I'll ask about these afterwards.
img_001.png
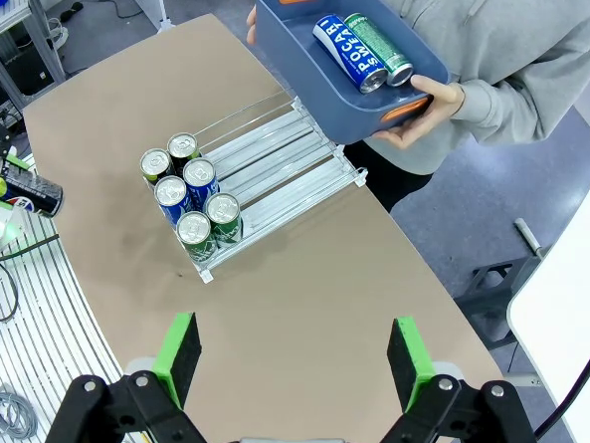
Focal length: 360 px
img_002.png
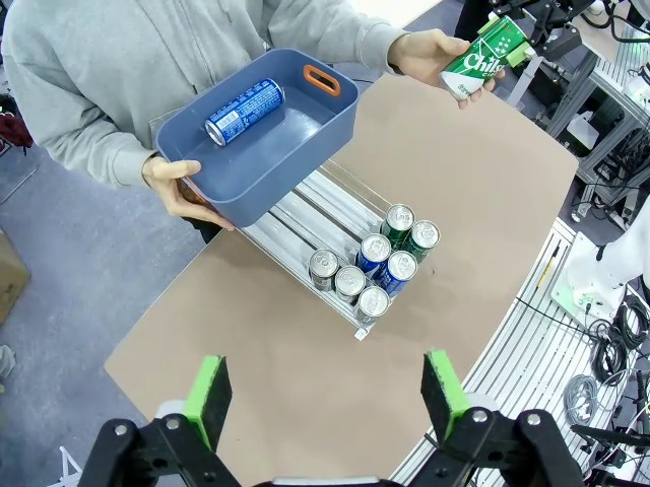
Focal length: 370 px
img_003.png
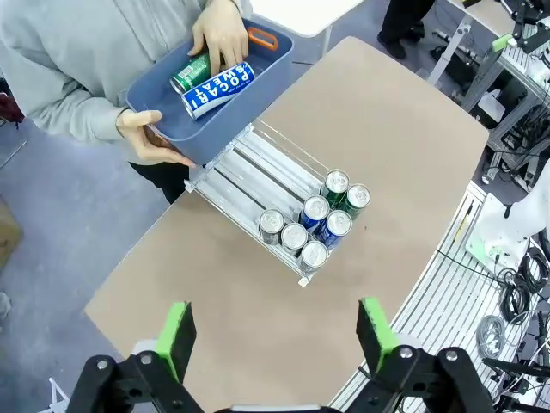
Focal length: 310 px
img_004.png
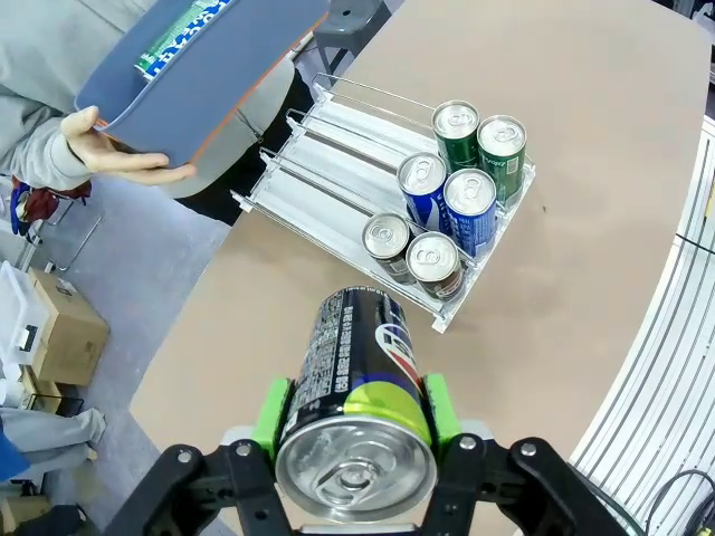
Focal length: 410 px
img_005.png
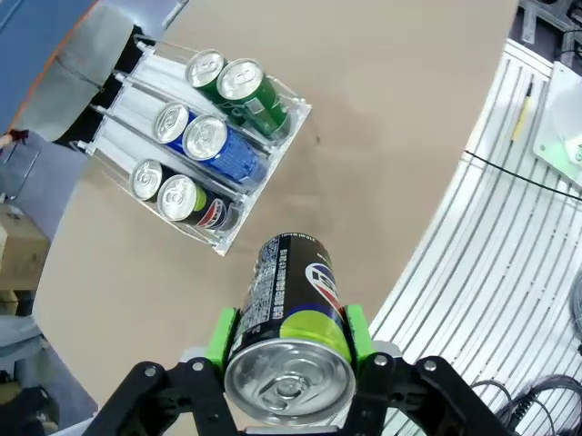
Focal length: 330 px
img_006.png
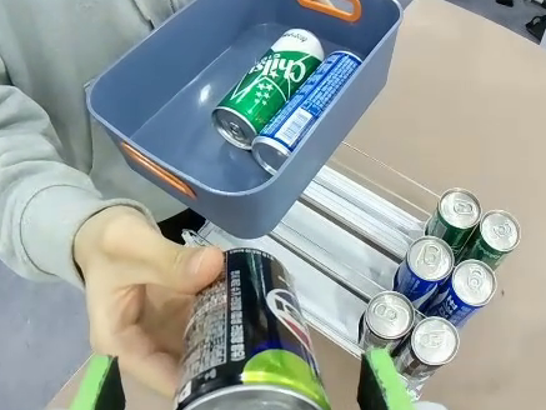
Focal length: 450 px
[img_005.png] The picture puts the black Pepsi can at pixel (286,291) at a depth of 13.2cm.
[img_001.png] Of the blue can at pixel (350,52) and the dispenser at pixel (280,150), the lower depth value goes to the blue can.
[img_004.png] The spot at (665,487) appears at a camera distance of 43.3cm.
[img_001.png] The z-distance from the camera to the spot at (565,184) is 197.1cm.
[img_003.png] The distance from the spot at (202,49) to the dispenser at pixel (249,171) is 32.8cm.
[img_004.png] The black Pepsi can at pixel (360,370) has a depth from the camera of 12.4cm.
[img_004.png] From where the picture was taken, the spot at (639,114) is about 47.5cm away.
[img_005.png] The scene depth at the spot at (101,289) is 51.5cm.
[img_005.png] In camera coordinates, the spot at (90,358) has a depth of 50.9cm.
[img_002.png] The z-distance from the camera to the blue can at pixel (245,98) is 55.3cm.
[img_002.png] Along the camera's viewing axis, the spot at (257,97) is 55.9cm out.
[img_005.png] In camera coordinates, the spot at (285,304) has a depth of 12.3cm.
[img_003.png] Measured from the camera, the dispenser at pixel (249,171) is 77.4cm away.
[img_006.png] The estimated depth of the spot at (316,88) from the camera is 39.3cm.
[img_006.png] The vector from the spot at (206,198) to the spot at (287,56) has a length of 17.1cm.
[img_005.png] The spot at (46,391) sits 165.8cm from the camera.
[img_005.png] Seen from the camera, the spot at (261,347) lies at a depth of 10.4cm.
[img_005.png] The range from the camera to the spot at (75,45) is 44.5cm.
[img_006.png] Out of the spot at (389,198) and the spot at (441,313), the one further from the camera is the spot at (389,198).
